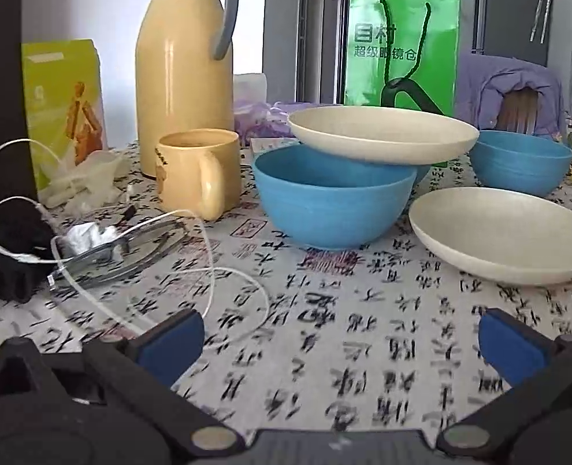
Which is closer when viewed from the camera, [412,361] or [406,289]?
[412,361]

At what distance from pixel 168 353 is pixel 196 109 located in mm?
474

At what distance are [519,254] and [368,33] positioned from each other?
0.413m

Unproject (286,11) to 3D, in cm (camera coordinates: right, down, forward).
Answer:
(-3.6, -169.9, 304.4)

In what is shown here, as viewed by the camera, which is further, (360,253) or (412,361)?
(360,253)

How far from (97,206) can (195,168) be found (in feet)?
0.463

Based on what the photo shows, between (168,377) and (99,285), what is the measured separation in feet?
0.786

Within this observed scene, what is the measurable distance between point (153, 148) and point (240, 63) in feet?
8.243

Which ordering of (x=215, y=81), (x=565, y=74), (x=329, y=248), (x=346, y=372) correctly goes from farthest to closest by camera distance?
1. (x=565, y=74)
2. (x=215, y=81)
3. (x=329, y=248)
4. (x=346, y=372)

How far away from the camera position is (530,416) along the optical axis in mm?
60

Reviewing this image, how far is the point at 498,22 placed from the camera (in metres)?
2.607

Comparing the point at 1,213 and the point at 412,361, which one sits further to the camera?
the point at 1,213

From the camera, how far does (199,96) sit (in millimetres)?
537

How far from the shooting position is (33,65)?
436mm

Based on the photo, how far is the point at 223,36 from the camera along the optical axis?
494 mm

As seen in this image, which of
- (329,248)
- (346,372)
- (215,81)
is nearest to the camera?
(346,372)

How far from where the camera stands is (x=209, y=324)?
290 mm

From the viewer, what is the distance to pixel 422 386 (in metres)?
0.231

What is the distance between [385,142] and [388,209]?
0.180 feet

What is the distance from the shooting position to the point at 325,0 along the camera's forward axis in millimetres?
4043

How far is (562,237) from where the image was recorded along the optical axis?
1.253 ft

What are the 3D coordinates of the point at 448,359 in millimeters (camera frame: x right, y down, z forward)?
(100, 82, 251)

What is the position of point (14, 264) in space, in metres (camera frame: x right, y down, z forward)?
(-0.218, 0.028, 0.295)
